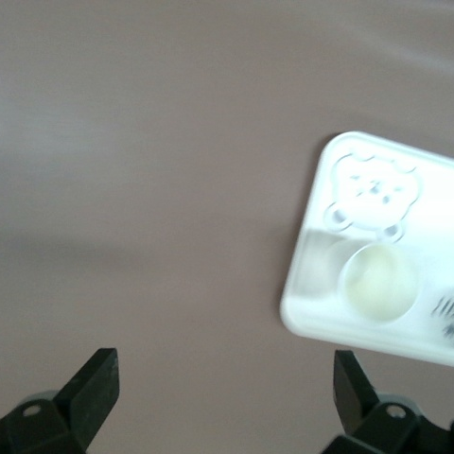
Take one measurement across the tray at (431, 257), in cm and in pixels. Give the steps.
Actual size ~ 22.9 cm
Opposite edges: (411, 357), (452, 160)
Size in pixels = sqrt((452 - 411)**2 + (357 - 160)**2) = 201 px
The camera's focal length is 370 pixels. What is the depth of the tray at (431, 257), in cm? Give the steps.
Distance = focal length * actual size / size in pixels = 370 * 22.9 / 201 = 42.2 cm
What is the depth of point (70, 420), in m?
0.115
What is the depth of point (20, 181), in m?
0.357
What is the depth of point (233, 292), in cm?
39.4
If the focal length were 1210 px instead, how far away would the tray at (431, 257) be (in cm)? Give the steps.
Distance = focal length * actual size / size in pixels = 1210 * 22.9 / 201 = 137.9 cm
